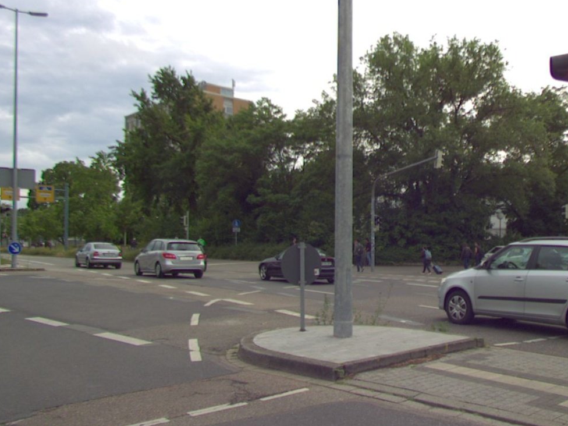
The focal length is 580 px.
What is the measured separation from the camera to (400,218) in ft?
125

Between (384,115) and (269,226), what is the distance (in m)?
13.0

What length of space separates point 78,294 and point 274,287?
20.8ft

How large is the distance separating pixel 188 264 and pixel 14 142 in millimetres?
12761

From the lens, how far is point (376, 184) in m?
39.6

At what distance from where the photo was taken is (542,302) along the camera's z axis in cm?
830

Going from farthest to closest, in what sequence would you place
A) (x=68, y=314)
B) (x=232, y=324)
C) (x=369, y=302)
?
(x=369, y=302), (x=68, y=314), (x=232, y=324)

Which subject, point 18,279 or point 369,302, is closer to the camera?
point 369,302

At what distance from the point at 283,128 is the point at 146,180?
2647cm

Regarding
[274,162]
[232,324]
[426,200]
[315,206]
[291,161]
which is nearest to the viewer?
[232,324]

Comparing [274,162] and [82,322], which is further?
[274,162]

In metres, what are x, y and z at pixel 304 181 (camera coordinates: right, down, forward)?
(1.61, -2.30, 43.49)

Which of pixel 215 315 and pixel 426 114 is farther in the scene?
pixel 426 114

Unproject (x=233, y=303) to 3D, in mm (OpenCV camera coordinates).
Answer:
(-1161, 2121, 14262)

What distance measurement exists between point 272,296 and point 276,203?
27475 millimetres

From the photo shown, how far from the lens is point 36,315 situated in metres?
12.7

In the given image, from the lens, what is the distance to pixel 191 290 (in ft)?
60.7

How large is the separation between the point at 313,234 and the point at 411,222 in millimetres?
6633

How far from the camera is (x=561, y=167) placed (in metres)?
49.5

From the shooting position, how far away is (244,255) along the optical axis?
4446 cm

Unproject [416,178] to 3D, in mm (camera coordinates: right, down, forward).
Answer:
(8397, -2122, 36088)

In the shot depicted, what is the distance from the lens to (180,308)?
13.2 m

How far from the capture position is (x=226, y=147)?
1772 inches
